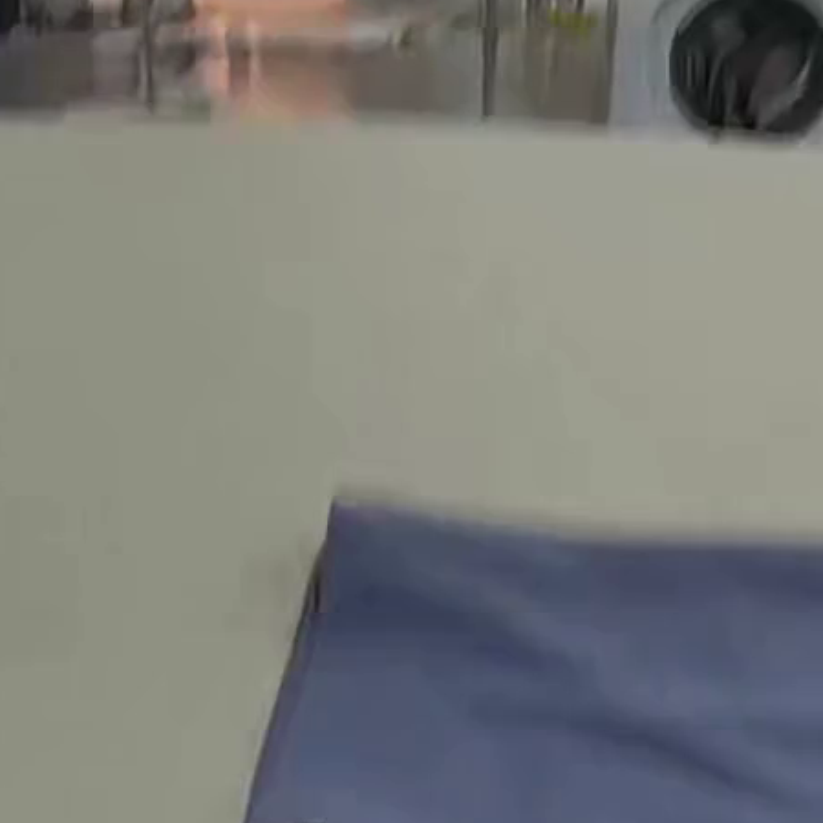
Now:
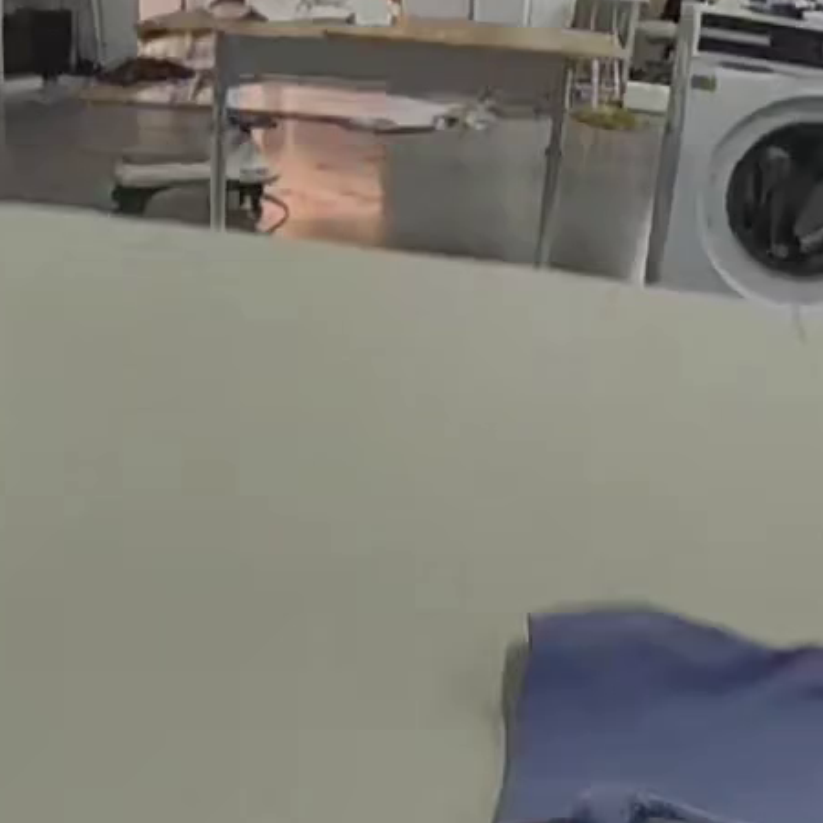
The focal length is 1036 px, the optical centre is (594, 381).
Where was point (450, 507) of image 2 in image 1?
[289, 341]
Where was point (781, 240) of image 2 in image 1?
[736, 117]
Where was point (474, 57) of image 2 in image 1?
out of view
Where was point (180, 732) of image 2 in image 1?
out of view
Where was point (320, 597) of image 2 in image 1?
[126, 434]
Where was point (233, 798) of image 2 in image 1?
out of view
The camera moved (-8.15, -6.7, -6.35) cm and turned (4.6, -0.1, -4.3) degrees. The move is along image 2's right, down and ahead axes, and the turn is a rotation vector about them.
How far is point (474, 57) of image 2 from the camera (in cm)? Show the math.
Match in image 1: out of view, so can't triangulate
Depth by eye ≈ 200.6 cm
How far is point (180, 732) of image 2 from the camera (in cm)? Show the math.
Match in image 1: out of view, so can't triangulate
Depth by eye ≈ 41.1 cm
